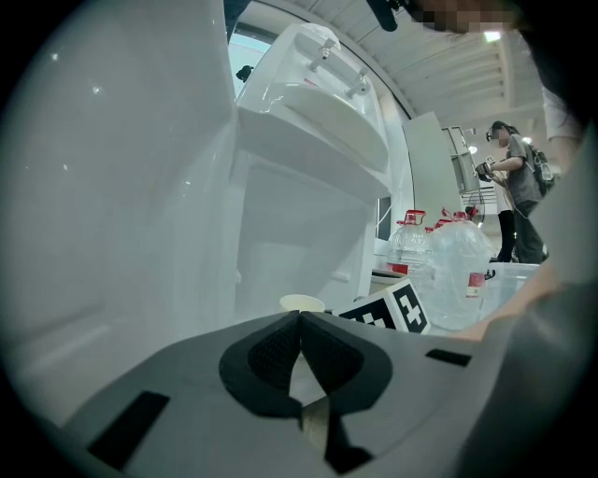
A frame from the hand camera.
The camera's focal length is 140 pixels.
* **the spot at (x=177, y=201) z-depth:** 7.5cm
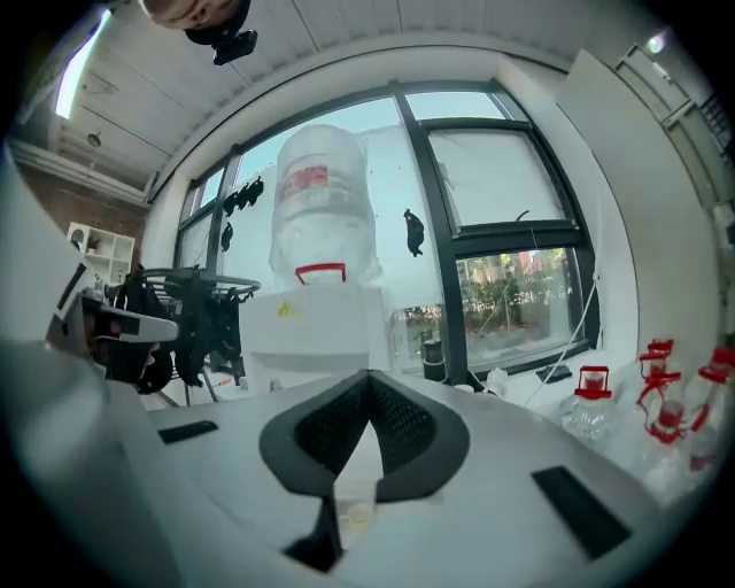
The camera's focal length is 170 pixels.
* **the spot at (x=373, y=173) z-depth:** 95.4cm
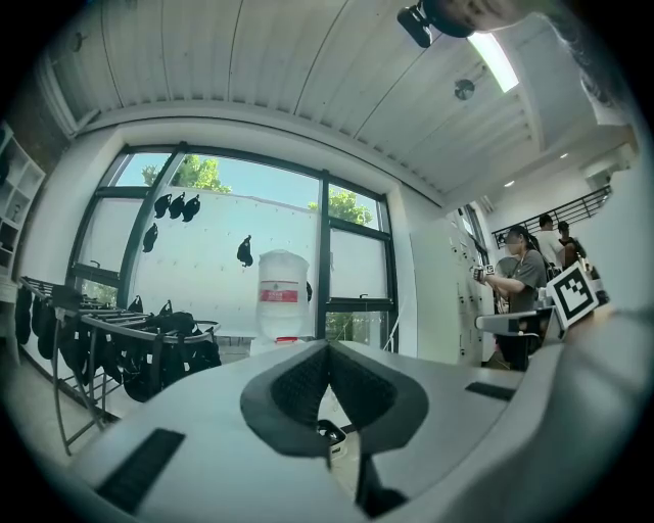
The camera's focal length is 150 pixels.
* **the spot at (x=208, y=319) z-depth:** 100.8cm
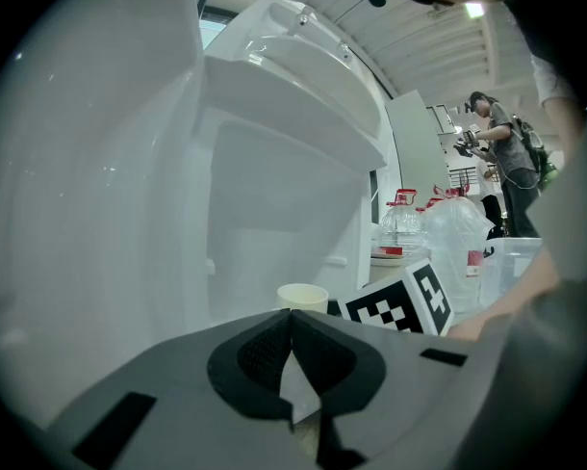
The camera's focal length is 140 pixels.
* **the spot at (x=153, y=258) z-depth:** 7.6cm
